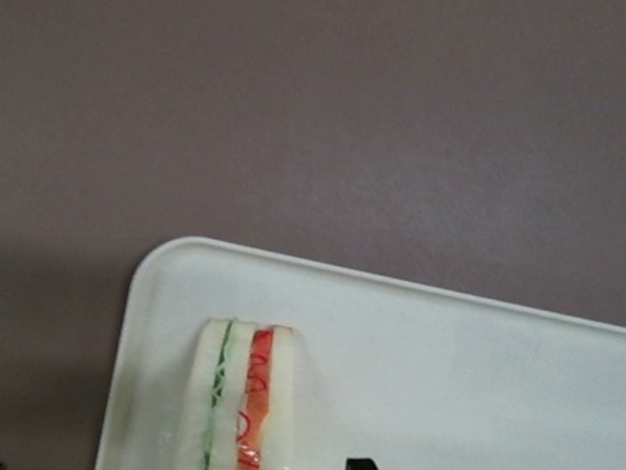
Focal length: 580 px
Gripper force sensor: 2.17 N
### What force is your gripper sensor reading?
My gripper force sensor reads 2.17 N.

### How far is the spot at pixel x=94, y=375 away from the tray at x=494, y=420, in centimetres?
Approximately 22.7 cm.

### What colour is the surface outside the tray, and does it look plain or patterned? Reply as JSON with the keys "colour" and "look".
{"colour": "greyish brown", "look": "plain"}

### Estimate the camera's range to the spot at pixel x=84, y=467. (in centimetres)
Around 30.1 cm.

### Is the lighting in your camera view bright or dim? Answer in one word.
Dim

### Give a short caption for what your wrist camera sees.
Wrapped sandwich on a white tray

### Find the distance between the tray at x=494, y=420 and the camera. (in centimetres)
Maybe 33.2 cm.

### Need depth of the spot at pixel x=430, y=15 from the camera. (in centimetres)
32.9 cm.

